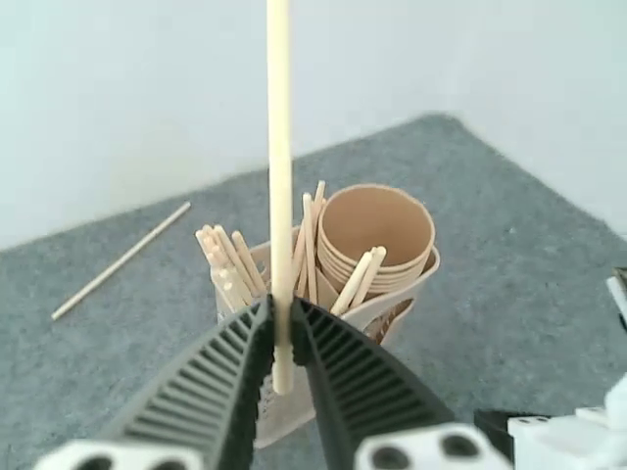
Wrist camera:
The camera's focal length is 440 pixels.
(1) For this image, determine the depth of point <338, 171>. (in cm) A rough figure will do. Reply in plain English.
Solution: Seen from the camera, point <338, 171> lies at a depth of 63 cm.
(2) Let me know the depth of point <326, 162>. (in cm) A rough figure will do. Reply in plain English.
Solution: The camera sees point <326, 162> at a depth of 64 cm.
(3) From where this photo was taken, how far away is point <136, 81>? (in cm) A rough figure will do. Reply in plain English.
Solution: From where the picture was taken, point <136, 81> is about 44 cm away.
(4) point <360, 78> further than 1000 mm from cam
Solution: Nope.
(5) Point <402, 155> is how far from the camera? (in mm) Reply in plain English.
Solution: In this image, the depth of point <402, 155> is roughly 679 mm.
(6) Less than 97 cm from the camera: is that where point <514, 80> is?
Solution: Yep.
